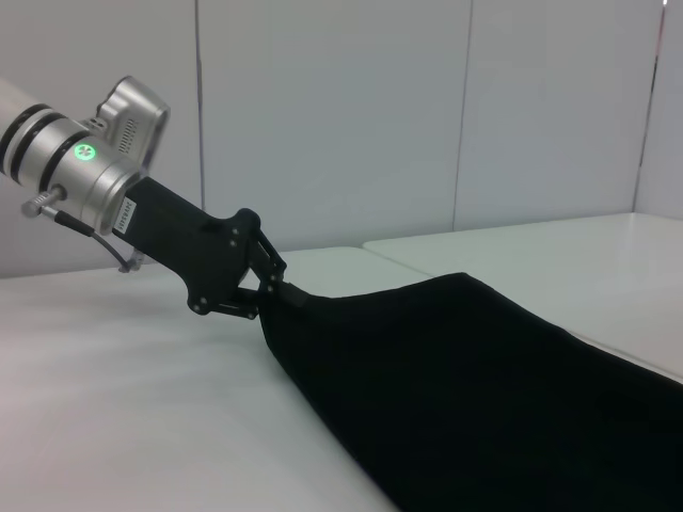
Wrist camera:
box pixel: Not found.
the pale panelled wall at (427, 106) depth: 0.91 m.
